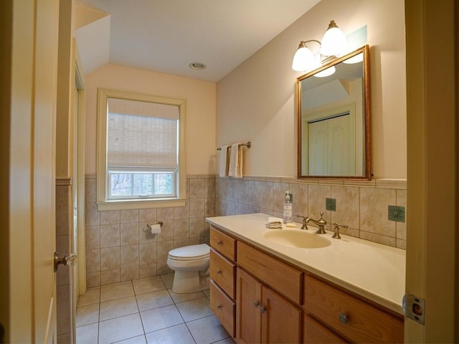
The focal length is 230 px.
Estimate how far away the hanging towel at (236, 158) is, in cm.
245.3
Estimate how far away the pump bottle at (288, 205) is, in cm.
176.6
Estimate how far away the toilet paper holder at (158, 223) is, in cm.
277.3
